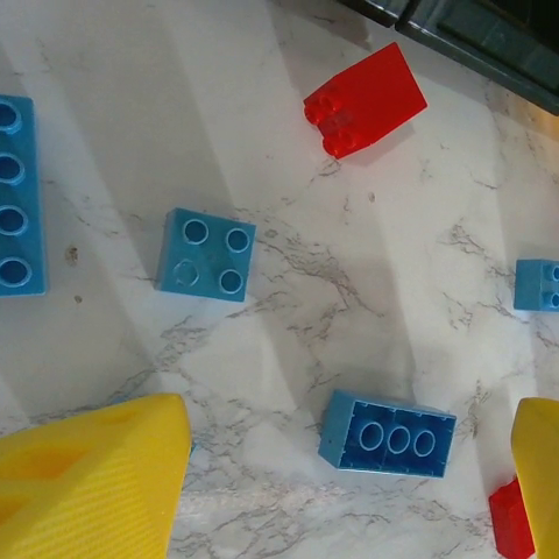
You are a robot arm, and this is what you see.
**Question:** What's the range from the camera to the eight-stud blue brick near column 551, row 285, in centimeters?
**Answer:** Around 27.3 cm

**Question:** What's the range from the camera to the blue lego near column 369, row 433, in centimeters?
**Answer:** Around 21.2 cm

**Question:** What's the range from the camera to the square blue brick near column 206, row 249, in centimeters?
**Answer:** Around 17.2 cm

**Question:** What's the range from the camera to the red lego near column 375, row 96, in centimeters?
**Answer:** Around 19.5 cm

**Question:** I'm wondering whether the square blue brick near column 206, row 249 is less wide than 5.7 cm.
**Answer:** Yep

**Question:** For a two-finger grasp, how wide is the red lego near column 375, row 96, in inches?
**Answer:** Around 1.2 in

